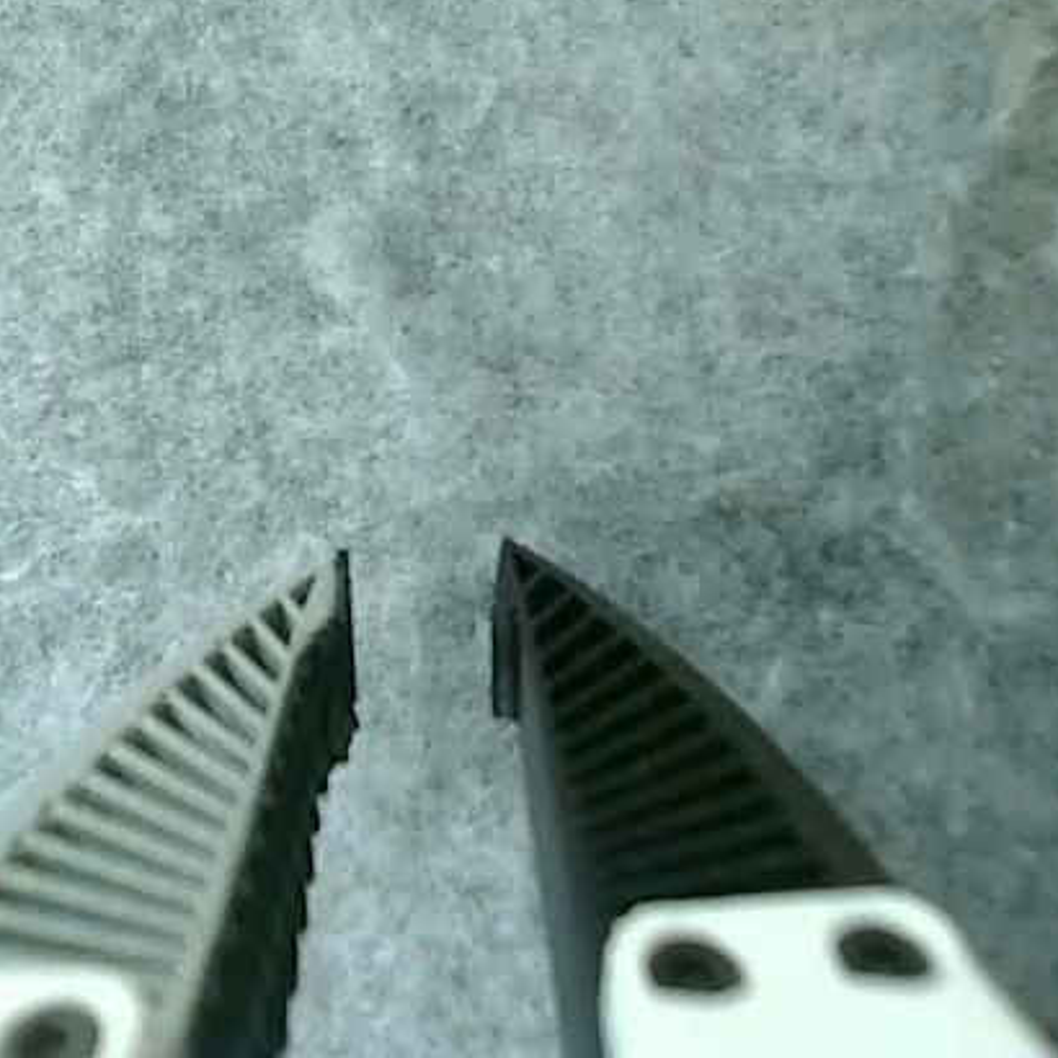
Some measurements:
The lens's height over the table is 5.7 inches.
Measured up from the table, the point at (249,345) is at 0.0 inches.
